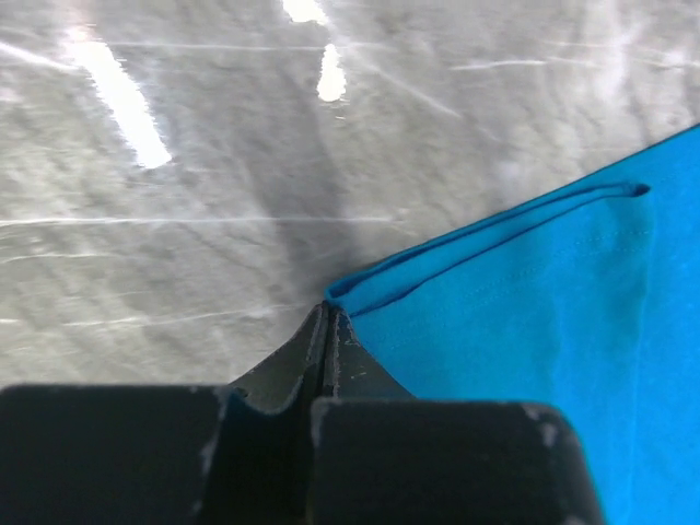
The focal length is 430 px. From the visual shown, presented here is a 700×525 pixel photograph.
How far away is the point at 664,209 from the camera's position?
0.163m

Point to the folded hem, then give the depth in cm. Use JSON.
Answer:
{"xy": [481, 234], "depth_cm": 15.5}

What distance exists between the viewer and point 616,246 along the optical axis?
0.544 ft

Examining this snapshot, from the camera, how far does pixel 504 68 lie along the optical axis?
13.4cm

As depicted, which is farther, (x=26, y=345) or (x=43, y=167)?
(x=26, y=345)

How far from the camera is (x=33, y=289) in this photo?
0.139m

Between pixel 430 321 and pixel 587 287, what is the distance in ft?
0.219

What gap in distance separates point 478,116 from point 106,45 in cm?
11.1

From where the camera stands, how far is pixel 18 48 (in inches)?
4.41

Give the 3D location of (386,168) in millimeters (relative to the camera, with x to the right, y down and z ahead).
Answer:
(13, -32, 142)

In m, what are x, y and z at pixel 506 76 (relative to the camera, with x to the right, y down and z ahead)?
(0.050, -0.060, 0.135)

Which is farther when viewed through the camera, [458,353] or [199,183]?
[458,353]

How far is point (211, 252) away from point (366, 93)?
2.83 inches

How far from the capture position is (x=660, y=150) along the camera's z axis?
15.3 cm

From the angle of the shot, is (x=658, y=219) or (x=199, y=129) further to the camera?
(x=658, y=219)

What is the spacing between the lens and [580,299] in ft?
0.570

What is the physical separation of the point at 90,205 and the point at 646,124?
18.9 centimetres

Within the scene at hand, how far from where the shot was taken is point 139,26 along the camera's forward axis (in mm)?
114
